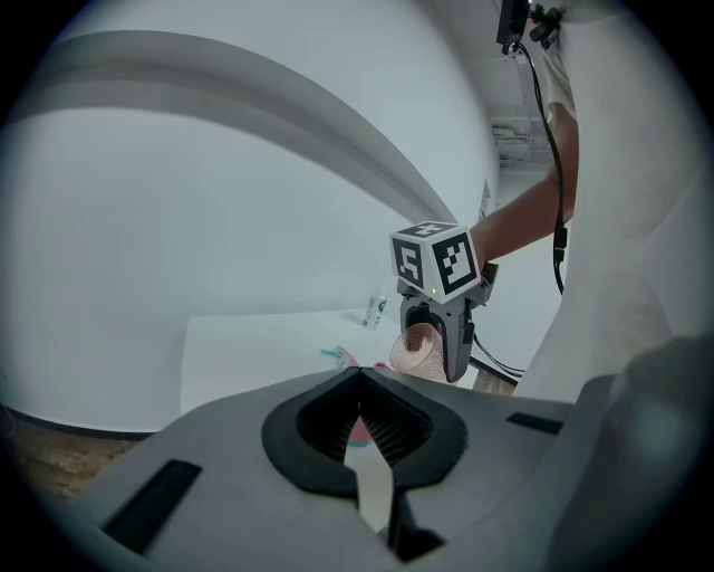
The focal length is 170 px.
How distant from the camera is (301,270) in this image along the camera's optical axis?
63.3cm

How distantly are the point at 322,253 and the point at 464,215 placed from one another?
123.1 centimetres

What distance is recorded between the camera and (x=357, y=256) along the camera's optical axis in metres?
0.799

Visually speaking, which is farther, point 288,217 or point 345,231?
point 345,231

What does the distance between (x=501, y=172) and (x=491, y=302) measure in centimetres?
211.0

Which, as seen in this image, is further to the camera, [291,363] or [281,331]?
[281,331]

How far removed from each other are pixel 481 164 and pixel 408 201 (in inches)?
46.68

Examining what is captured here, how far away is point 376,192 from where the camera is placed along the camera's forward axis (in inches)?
29.58

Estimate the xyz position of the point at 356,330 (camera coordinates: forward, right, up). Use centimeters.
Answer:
(63.3, -1.1, -17.2)

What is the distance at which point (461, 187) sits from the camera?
3.358ft

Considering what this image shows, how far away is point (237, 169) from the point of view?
0.377 metres

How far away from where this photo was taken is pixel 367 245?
0.818 meters

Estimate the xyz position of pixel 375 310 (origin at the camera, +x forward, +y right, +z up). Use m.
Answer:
(0.651, 0.063, -0.097)

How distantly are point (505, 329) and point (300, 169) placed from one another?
2.780 meters

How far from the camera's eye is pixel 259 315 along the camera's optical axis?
0.518 m

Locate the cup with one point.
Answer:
(415, 349)

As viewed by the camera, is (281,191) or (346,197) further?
(346,197)

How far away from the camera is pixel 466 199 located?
115.6 cm
